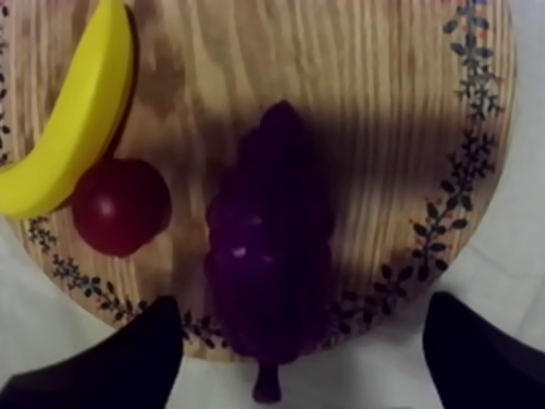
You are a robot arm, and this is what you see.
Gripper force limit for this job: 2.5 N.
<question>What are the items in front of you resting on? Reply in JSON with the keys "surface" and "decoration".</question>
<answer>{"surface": "round wooden board", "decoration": "dark leafy vine border"}</answer>
<question>Point (147,39) — depth? A rough figure will do.</question>
<answer>210 millimeters.</answer>
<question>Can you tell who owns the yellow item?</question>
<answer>No, I can't tell its owner.</answer>
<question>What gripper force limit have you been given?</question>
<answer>2.5 N</answer>
<question>At what distance from the camera does the small red fruit at (120,205) appear? A rough figure will do.</question>
<answer>194 millimeters.</answer>
<question>I need to know which is nearer the camera, point (67,327) or point (483,171).</question>
<answer>Point (483,171).</answer>
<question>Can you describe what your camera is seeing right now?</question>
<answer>My camera shows a yellow banana, a round dark red fruit and a bunch of purple grapes, all toy-like, on a round wooden board with a leafy border, with dark gripper fingers at the bottom edge.</answer>
